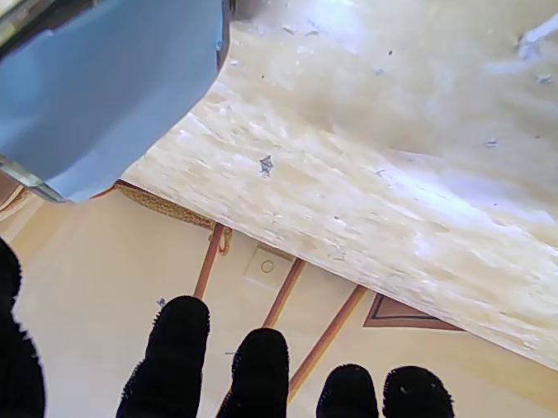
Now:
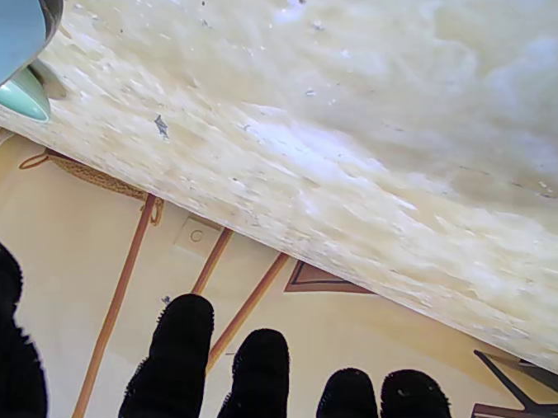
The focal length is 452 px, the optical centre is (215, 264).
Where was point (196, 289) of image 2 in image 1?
[270, 321]
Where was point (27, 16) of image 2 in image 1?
[201, 73]
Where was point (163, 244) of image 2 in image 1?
[233, 274]
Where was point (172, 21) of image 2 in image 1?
[335, 69]
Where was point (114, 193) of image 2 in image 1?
[180, 222]
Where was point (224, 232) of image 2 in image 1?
[297, 262]
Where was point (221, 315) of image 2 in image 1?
[295, 349]
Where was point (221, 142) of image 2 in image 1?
[337, 183]
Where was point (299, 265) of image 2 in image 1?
[378, 298]
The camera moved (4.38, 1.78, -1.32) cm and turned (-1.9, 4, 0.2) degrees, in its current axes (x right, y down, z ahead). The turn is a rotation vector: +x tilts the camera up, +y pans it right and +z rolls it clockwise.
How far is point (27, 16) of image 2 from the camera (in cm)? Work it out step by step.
In image 1: (201, 73)
Lens distortion: small
Corrected for the turn = (201, 73) rotated by (1.9, -4, -0.2) degrees = (168, 54)
Parallax in x = 168 − 27 = 141 px
Pixels from centre = 168 − 215 = -47 px
Depth = (focal length × move right − pixels from centre × move ahead) ÷ parallax = (452 × 4.38 − (-47) × (-1.32)) ÷ 141 = (1979.76 − 62.04) ÷ 141 = 1917.72 ÷ 141 = 13.6 cm
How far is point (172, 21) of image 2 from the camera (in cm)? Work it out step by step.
In image 1: (335, 69)
Lens distortion: small
Corrected for the turn = (335, 69) rotated by (1.9, -4, -0.2) degrees = (303, 54)
Parallax in x = 303 − 172 = 131 px
Pixels from centre = 303 − 215 = 88 px
Depth = (focal length × move right − pixels from centre × move ahead) ÷ parallax = (452 × 4.38 − 88 × (-1.32)) ÷ 131 = (1979.76 − (-116.16)) ÷ 131 = 2095.92 ÷ 131 = 16.0 cm
